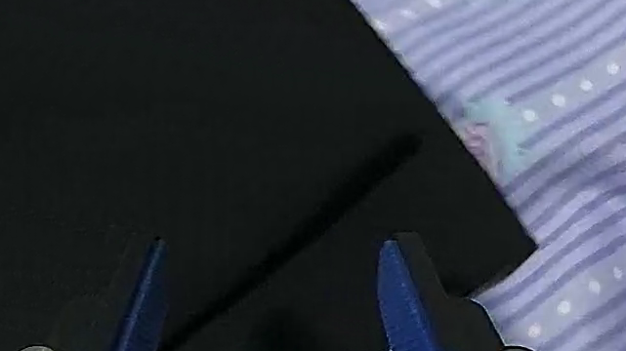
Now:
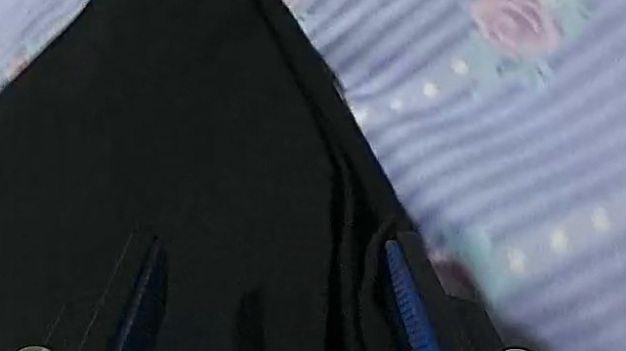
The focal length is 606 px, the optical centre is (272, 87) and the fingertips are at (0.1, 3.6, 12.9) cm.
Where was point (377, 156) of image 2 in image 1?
[397, 54]
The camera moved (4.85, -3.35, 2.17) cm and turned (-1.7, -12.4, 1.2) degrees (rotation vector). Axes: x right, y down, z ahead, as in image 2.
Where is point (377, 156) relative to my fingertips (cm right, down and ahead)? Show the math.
In image 1: (397, 54)
Lens distortion: small
With the camera's turn undone = (397, 54) rotated by (1.7, 12.4, -1.2) degrees = (542, 29)
Parallax in x = 542 - 377 = 165 px
Pixels from centre = 542 - 272 = 270 px
Depth = (focal length × move right - pixels from centre × move ahead) / parallax = (606 × 4.85 - 270 × 2.17) / 165 = (2939.1 - 585.9) / 165 = 2353.2 / 165 = 14.3 cm
Right of the camera = (x - centre x) × depth / focal length = (377 - 272) × 14.3 / 606 = 2.5 cm
Down from the camera = (y - centre y) × depth / focal length = (156 - 87) × 14.3 / 606 = 1.6 cm
Offset = (right, down, depth) - fingertips = (2.5, 1.6, 14.3) - (0.1, 3.6, 12.9) = (2.4, -2.0, 1.4) cm
Between the fingers? no
